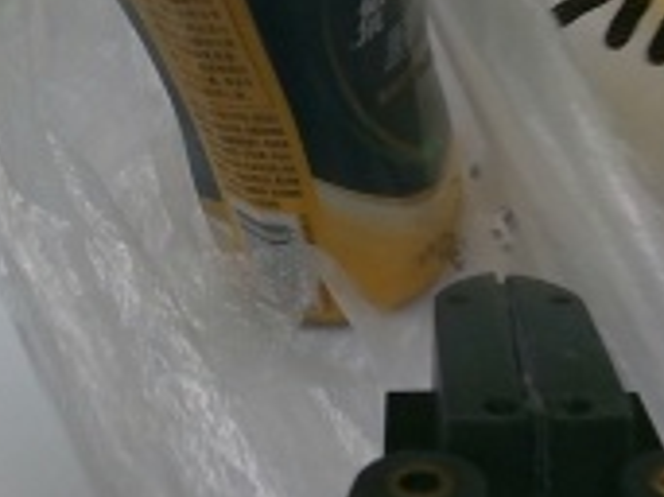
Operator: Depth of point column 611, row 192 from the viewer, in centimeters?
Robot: 19.3 cm
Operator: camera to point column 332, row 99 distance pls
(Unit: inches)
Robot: 5.5 in
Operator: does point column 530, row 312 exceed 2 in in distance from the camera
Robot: yes
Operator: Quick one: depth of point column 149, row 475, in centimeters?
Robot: 17.9 cm
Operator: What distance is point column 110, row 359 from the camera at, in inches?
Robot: 7.7 in
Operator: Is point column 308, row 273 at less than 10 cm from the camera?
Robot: no
